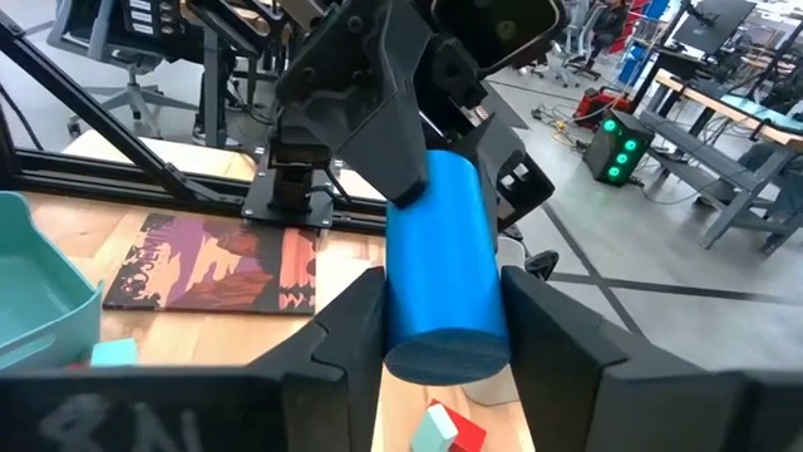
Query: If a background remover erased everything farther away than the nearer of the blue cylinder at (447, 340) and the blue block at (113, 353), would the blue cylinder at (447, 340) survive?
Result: yes
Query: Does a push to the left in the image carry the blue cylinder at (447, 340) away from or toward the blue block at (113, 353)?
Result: toward
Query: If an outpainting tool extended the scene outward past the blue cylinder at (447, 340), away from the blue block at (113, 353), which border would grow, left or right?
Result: right
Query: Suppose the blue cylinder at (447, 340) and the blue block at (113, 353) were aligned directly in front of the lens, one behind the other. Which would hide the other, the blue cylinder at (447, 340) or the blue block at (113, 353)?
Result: the blue cylinder
